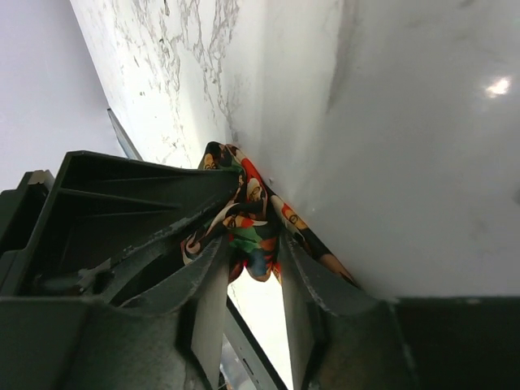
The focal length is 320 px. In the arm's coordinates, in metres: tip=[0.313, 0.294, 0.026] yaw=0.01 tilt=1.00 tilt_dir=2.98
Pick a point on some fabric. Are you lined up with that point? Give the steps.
Fabric: at (253, 217)
Going straight down, the gripper lands at: (257, 238)
Error right in the picture ≈ -0.004 m
Error up in the picture ≈ 0.010 m
Picture right, in the arm's axes = (cos(yaw), sin(yaw)) = (cos(0.01), sin(0.01)) = (1.000, 0.010)
Picture up, in the arm's axes = (-sin(yaw), cos(yaw)) = (-0.010, 1.000)
Move = error right · picture right + error up · picture up = -0.004 · (1.000, 0.010) + 0.010 · (-0.010, 1.000) = (-0.004, 0.010) m
Goal = tip + move = (0.313, 0.294) + (-0.004, 0.010) = (0.309, 0.304) m
Distance to move = √((-0.004)² + 0.010²) = 0.011 m
Lined up (within 0.02 m)? 0.011 < 0.02, so yes
